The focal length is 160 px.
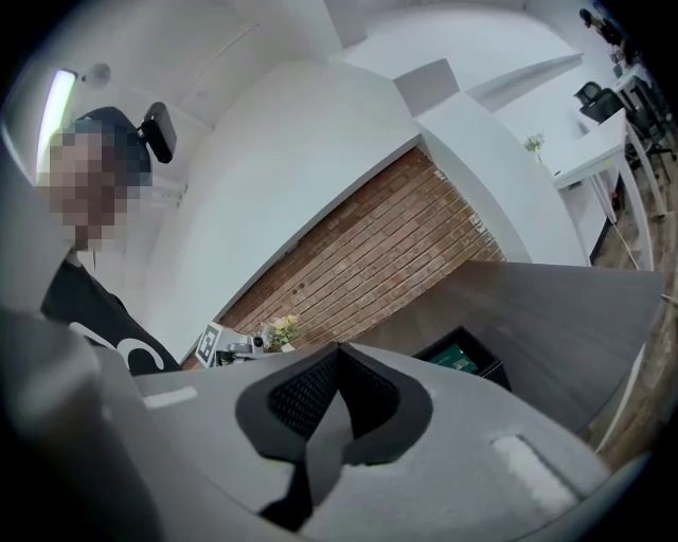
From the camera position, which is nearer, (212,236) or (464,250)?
(464,250)

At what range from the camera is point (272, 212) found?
695 millimetres

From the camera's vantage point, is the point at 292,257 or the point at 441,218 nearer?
the point at 441,218

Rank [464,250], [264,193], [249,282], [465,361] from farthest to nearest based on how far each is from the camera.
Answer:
1. [249,282]
2. [264,193]
3. [464,250]
4. [465,361]

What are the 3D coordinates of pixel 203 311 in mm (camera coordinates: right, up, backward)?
(-1002, -314, -937)

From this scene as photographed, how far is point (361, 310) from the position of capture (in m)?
0.740

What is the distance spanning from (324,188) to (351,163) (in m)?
0.152

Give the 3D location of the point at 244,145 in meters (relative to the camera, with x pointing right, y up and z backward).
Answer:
(-0.569, 0.725, -0.715)

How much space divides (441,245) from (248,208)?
94.6 centimetres

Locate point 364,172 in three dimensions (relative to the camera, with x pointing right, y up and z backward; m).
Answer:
(0.094, 0.386, -0.576)

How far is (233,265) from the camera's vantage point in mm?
792

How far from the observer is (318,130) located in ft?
1.959

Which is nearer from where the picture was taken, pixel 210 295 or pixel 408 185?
pixel 408 185

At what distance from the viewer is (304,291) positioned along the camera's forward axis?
31.50 inches

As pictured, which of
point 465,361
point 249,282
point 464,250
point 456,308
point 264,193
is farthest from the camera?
point 249,282

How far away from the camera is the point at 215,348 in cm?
16.3

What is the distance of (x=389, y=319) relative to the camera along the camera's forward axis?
666mm

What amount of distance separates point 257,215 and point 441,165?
2.896ft

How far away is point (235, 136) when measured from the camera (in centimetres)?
73.0

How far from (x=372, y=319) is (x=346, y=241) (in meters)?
0.383

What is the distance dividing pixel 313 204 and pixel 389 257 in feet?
1.321

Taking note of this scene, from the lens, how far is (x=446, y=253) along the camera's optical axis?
626 mm

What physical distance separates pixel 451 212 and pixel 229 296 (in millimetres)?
1243
